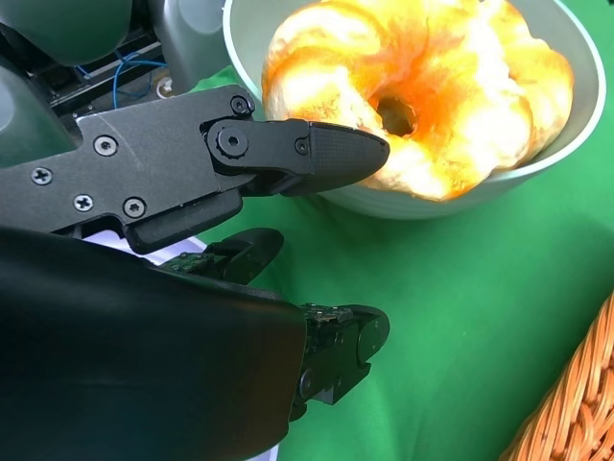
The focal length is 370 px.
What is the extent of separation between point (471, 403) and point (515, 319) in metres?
0.060

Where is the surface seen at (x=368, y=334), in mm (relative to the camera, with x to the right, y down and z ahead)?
(24, 44, 156)

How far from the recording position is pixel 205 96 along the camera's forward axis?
0.354ft

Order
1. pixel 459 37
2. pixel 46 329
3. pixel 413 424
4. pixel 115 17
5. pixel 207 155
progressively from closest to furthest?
pixel 46 329
pixel 207 155
pixel 459 37
pixel 413 424
pixel 115 17

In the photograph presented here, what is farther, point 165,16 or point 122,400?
point 165,16

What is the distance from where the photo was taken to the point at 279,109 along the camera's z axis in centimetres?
13.4

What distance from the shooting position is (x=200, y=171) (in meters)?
0.105

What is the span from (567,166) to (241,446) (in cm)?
31.6

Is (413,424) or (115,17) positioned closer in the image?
(413,424)

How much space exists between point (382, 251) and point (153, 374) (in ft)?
0.594

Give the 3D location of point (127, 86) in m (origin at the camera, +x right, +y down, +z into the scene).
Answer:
(-0.528, -0.408, 1.058)

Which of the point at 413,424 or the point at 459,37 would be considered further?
the point at 413,424

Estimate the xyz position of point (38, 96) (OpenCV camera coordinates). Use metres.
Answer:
(-0.254, -0.124, 0.344)

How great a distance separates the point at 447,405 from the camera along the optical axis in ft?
0.649

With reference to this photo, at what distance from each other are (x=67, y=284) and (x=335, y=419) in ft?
0.516

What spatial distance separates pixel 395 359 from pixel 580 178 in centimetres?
21.4

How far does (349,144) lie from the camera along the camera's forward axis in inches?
5.08

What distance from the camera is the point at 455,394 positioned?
201 millimetres

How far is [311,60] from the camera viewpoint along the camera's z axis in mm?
123

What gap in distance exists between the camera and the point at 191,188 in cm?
10.3

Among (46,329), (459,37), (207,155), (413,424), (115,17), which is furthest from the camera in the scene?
(115,17)

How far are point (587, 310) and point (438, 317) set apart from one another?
0.099 metres

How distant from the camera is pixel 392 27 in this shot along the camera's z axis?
0.135 m
